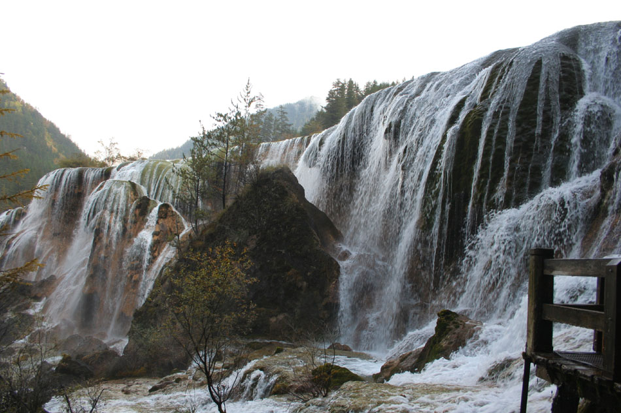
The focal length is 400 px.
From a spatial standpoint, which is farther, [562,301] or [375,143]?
[375,143]

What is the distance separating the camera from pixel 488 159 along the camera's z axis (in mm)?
14188

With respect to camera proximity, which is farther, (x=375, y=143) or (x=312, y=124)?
(x=312, y=124)

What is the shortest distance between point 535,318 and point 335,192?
67.9 feet

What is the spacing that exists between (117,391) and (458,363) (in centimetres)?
1187

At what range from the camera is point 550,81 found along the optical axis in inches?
555

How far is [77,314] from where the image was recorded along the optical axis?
2756 centimetres

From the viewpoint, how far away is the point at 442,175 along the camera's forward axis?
1551 cm

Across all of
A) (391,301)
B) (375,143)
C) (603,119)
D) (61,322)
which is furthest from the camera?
(61,322)

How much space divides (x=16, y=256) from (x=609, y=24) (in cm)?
4386

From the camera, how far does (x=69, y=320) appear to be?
90.8 ft

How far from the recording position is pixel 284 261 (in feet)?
63.1

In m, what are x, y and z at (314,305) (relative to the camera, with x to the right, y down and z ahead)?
(0.16, 4.48, 18.03)

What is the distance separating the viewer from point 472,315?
40.4ft

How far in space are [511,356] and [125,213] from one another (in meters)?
28.4

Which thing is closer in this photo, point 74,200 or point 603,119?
point 603,119

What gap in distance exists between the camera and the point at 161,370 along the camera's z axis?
53.7ft

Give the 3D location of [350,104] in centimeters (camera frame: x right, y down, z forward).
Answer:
(583, -1479, 5797)

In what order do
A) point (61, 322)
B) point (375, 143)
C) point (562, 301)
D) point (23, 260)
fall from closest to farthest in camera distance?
point (562, 301) < point (375, 143) < point (61, 322) < point (23, 260)

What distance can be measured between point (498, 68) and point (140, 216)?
80.1ft

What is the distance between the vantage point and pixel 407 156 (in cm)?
1836

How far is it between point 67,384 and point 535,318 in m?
16.4

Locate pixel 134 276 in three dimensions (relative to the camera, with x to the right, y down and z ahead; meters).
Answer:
(-11.81, 4.73, 26.80)
